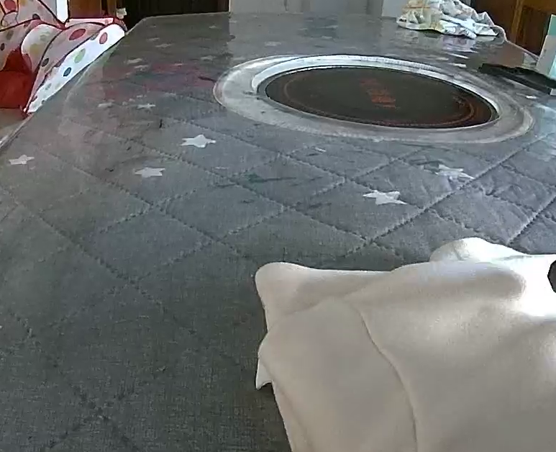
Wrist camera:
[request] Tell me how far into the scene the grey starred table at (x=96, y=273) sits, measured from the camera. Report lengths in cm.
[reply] Roughly 24.7 cm from the viewpoint.
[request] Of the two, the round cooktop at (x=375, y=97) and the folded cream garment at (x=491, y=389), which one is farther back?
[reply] It would be the round cooktop.
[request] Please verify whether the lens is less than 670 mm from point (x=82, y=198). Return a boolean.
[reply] True
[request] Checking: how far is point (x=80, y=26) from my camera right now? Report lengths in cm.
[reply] Roughly 288.8 cm.
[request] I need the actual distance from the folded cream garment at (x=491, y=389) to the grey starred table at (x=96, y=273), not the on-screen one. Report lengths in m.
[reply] About 0.184 m, straight-line.
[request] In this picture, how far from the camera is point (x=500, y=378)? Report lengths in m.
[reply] 0.150 m from the camera.
